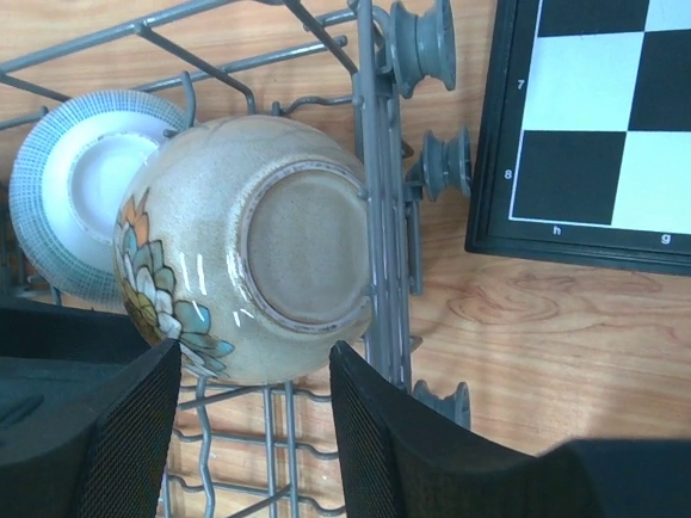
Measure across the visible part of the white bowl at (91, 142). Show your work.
Real size ~ 9.5 cm
Opposite edges: (51, 283), (118, 89)
Size in the image = sqrt((118 - 51)**2 + (283 - 89)**2) = 205 px
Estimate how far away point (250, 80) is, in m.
0.275
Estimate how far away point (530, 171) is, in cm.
20.4
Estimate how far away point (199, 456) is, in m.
0.294
